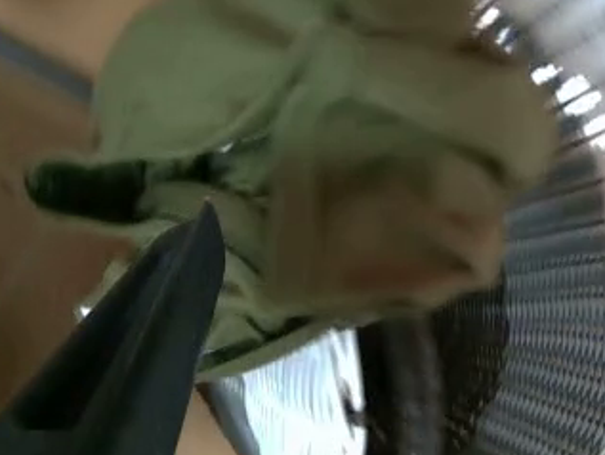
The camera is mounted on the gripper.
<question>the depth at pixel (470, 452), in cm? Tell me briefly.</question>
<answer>60 centimeters.</answer>
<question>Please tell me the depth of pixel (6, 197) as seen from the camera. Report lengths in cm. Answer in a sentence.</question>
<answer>The camera is 61 centimeters from pixel (6, 197).</answer>
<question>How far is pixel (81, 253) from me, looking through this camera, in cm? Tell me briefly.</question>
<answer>Approximately 63 centimeters.</answer>
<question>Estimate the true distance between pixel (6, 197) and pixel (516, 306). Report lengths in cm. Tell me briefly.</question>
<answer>~49 centimeters</answer>
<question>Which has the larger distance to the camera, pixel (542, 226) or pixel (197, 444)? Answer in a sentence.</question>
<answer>I'd go with pixel (197, 444).</answer>
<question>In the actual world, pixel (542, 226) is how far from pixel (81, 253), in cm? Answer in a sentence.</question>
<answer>They're about 44 centimeters apart.</answer>
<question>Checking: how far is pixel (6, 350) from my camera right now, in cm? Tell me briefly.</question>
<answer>Roughly 60 centimeters.</answer>
